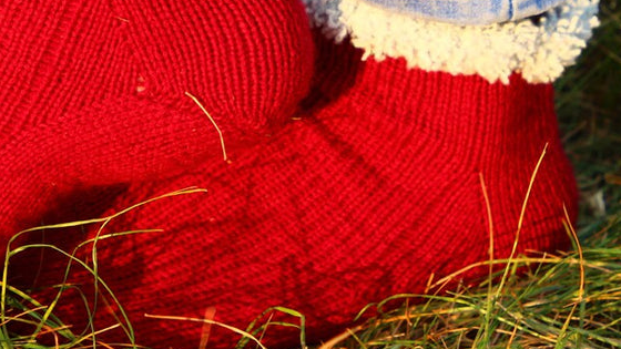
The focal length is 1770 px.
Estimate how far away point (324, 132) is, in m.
0.774
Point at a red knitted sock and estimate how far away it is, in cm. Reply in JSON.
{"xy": [46, 67], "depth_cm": 71.8}
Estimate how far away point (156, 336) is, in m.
0.743
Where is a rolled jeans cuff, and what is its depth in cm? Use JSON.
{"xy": [457, 2], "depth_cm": 70.7}
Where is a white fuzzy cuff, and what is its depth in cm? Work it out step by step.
Position in the image: (446, 39)
Edge pixels: (302, 0), (580, 52)
Apparent size = √((580 − 302)² + (52 − 0)²) = 283 px
Actual size ≈ 11.8 cm
Distance = focal length × actual size / apparent size = 1770 × 11.8 / 283 = 73.8 cm
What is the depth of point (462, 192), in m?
0.764
